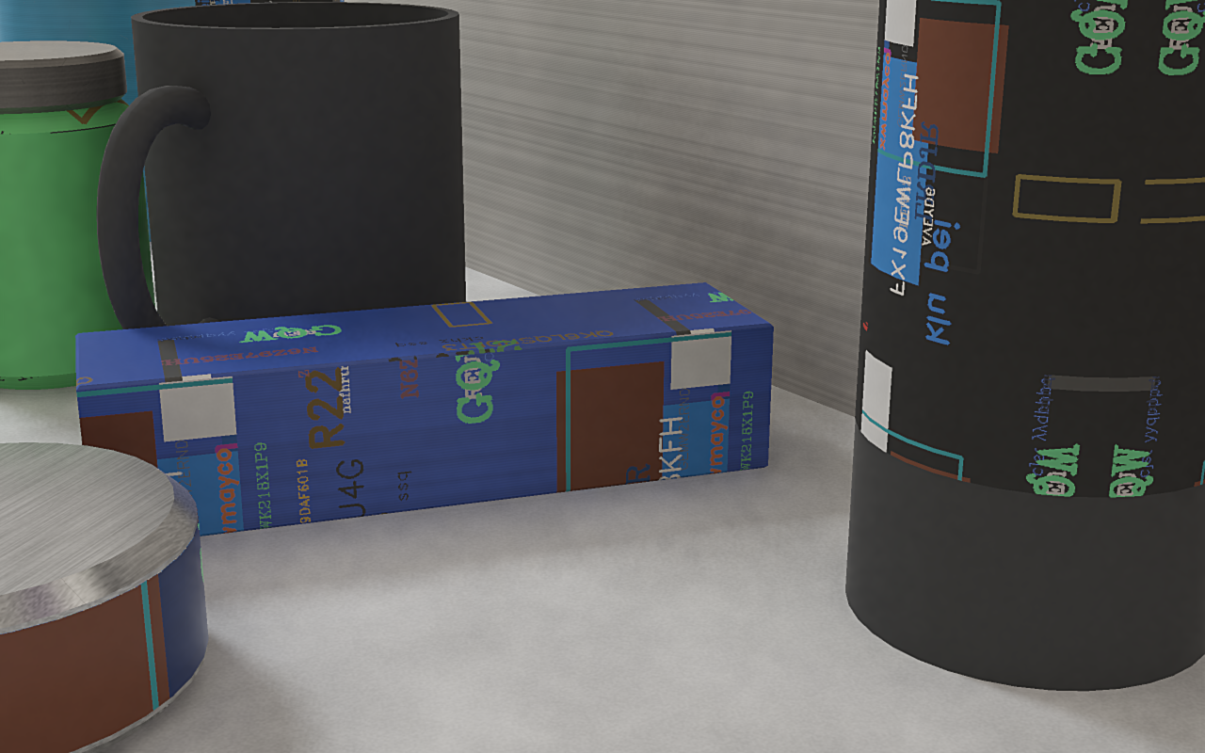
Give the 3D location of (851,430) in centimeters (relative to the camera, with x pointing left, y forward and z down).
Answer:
(-7.0, 42.9, 1.5)

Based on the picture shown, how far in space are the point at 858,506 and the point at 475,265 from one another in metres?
0.312

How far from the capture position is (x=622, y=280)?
522mm

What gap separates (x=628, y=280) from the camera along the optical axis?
51.9cm

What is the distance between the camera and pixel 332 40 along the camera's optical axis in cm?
39.5

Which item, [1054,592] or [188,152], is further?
[188,152]

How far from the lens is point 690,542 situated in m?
0.356

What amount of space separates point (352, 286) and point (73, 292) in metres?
0.094

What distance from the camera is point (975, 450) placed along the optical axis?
11.15 inches

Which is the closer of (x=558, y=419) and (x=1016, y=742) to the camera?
(x=1016, y=742)

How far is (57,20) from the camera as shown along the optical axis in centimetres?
61.4

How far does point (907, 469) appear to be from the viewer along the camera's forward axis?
0.295m

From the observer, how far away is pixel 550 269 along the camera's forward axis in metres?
0.558

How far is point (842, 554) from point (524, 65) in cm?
26.3

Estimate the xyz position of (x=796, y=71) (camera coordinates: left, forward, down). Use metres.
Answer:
(-0.055, 0.434, -0.087)

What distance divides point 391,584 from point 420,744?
67 millimetres

